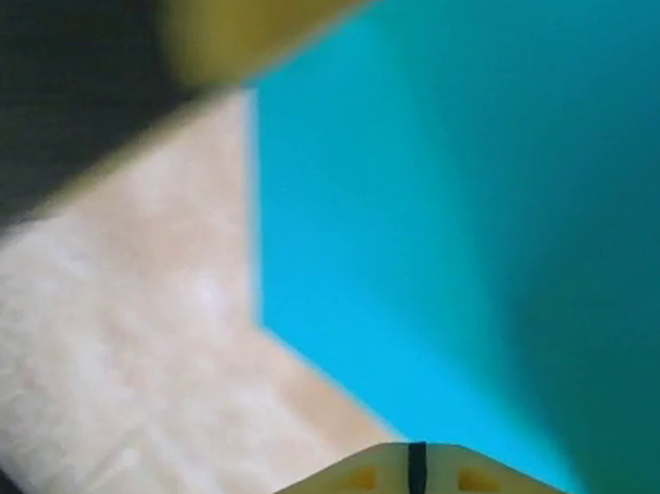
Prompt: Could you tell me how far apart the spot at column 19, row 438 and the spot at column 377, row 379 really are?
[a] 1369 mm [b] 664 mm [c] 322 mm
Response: [c] 322 mm

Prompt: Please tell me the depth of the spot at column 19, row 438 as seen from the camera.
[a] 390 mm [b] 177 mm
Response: [a] 390 mm

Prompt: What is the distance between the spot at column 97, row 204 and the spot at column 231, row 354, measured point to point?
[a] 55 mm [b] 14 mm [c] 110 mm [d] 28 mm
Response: [a] 55 mm

